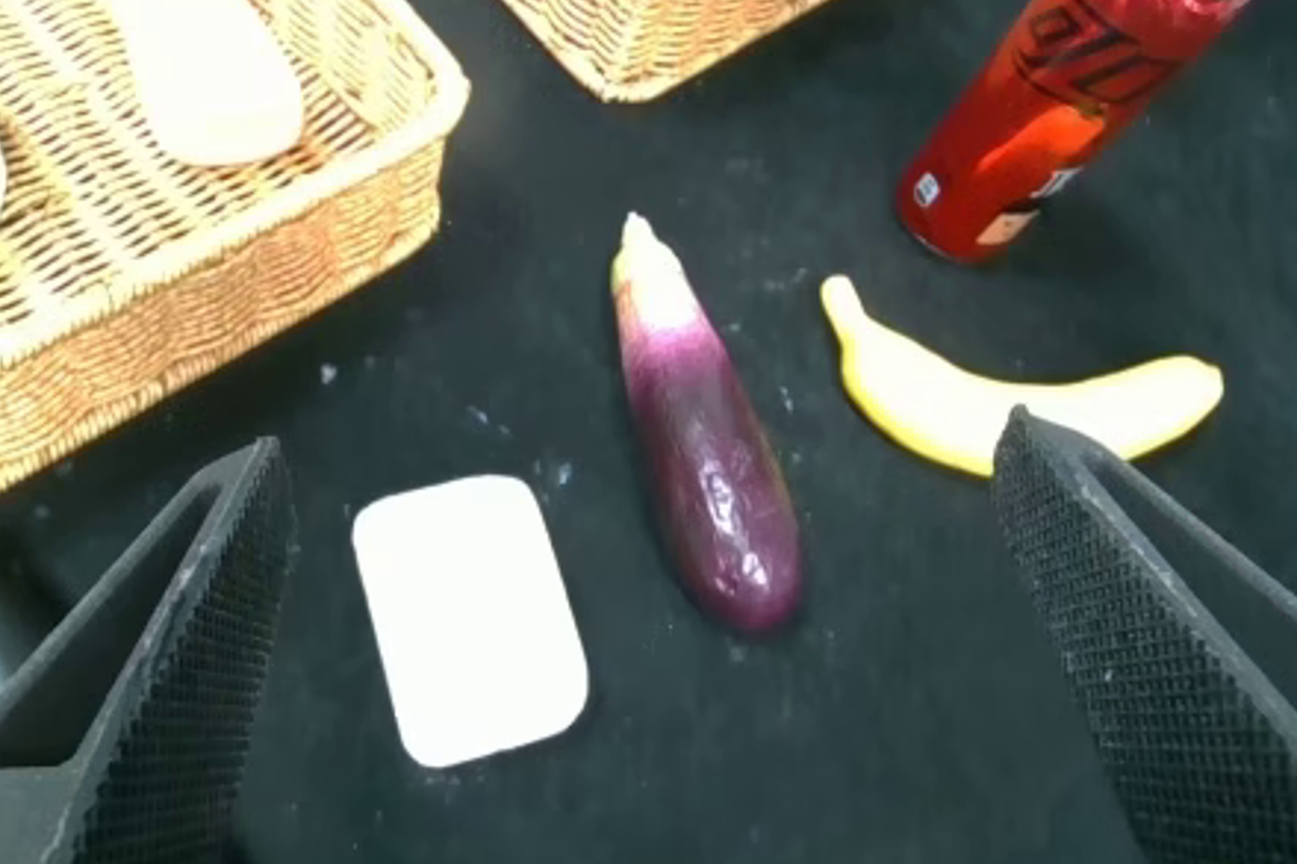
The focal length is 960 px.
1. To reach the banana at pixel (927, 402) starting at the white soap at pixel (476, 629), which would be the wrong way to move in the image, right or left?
Left
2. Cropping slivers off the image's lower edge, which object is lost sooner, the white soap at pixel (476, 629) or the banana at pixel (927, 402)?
The white soap
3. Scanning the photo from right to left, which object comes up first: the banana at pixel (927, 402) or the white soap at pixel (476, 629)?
The banana
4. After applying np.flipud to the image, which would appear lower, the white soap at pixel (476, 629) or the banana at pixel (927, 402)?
The banana
